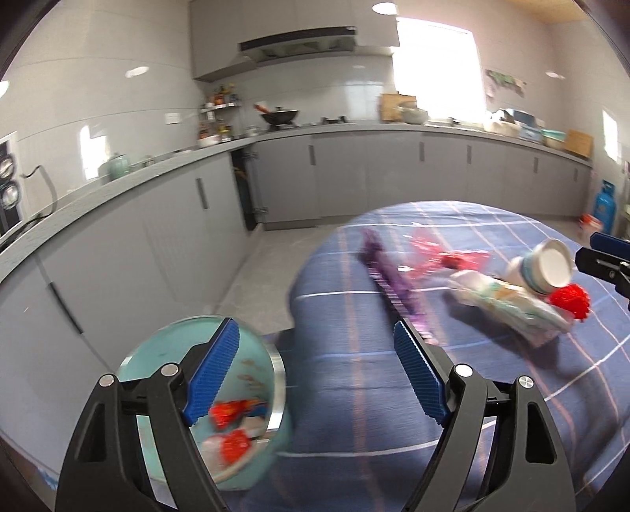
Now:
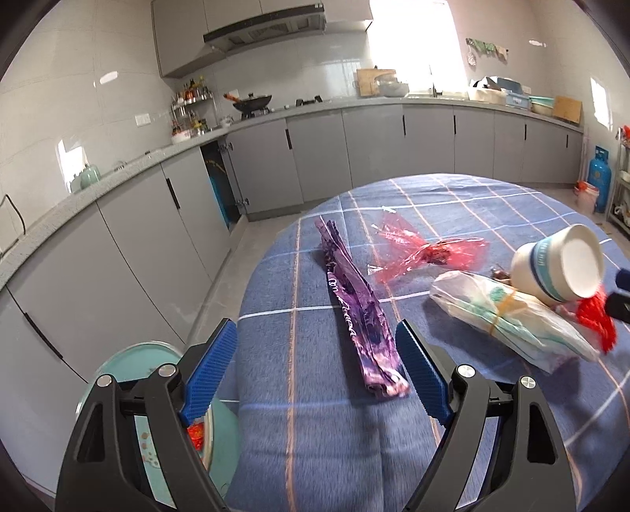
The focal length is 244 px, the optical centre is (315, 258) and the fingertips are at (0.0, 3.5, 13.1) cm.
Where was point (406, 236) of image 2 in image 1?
[429, 246]
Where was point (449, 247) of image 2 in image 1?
[462, 256]
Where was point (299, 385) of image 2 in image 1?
[359, 341]
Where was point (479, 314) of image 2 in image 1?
[483, 297]
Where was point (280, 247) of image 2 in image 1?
[328, 248]
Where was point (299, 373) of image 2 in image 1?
[358, 333]
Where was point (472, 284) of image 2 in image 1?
[478, 279]
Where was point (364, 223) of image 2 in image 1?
[394, 236]
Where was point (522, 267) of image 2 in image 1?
[513, 271]
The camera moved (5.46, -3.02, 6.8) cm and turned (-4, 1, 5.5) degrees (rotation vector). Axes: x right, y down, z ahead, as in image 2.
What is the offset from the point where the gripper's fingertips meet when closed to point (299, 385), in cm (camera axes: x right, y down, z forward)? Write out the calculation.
Same point in image 1: (359, 341)
Lens distortion: too large to triangulate
Depth by eye ≈ 15.3 cm
Right of the camera ≈ -1.1 cm
Down from the camera ≈ 8.8 cm
From the fingertips = (right, down, depth) - fingertips = (-1.1, 8.8, 15.3) - (0.0, 3.5, 13.1) = (-1.1, 5.3, 2.2) cm
Would the fingertips close on that exact spot? no
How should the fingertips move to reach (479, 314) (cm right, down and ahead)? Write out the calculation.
Same point in image 1: (483, 297)
Lens distortion: too large to triangulate
Depth by eye ≈ 14.5 cm
Right of the camera ≈ 12.0 cm
Down from the camera ≈ 4.0 cm
From the fingertips = (right, down, depth) - fingertips = (12.0, 4.0, 14.5) - (0.0, 3.5, 13.1) = (12.0, 0.5, 1.4) cm
Would the fingertips close on that exact spot? no
